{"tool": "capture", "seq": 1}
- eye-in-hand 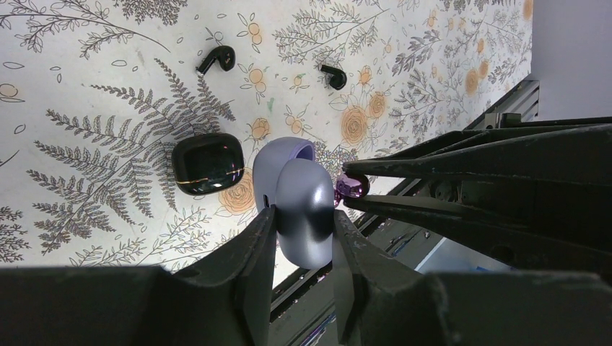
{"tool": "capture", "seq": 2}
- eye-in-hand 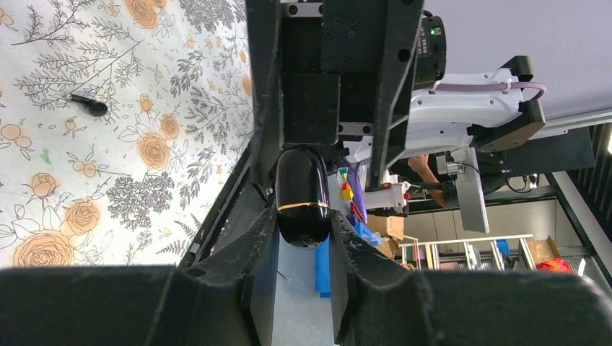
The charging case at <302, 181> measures 2.1 centimeters across.
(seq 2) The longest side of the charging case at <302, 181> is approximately 4.1 centimeters.
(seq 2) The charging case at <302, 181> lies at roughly 12.4 centimeters from the camera.
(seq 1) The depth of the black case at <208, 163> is 22.8 centimeters.
